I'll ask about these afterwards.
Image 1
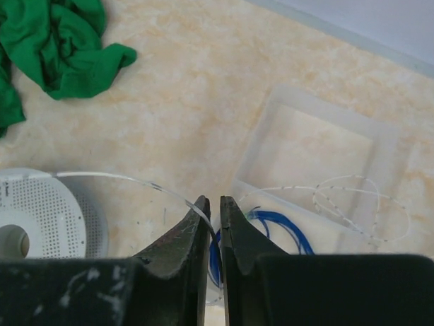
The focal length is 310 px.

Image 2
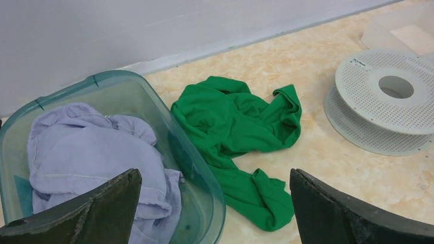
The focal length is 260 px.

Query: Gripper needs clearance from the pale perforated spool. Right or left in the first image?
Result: right
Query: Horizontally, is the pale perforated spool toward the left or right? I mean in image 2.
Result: right
